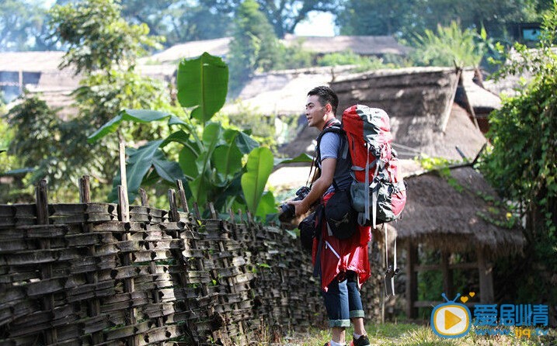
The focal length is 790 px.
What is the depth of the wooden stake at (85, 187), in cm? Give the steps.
Edges: (84, 175), (85, 203)
Physical size ≈ 15.9 cm
Size in pixels = √((85 - 84)² + (203 - 175)²) = 28 px
Distance from the camera = focal length × physical size / size in pixels = 790 × 15.9 / 28 = 448.6 cm
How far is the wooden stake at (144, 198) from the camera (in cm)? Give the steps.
Edges: (142, 188), (145, 206)
Physical size ≈ 12.5 cm
Size in pixels = √((145 - 142)² + (206 - 188)²) = 18 px
Distance from the camera = focal length × physical size / size in pixels = 790 × 12.5 / 18 = 548.6 cm
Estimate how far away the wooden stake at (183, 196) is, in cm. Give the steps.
Edges: (179, 179), (186, 212)
Physical size ≈ 24.9 cm
Size in pixels = √((186 - 179)² + (212 - 179)²) = 34 px
Distance from the camera = focal length × physical size / size in pixels = 790 × 24.9 / 34 = 578.6 cm
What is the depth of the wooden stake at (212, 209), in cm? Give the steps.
Edges: (209, 202), (215, 219)
Physical size ≈ 14.8 cm
Size in pixels = √((215 - 209)² + (219 - 202)²) = 18 px
Distance from the camera = focal length × physical size / size in pixels = 790 × 14.8 / 18 = 649.6 cm
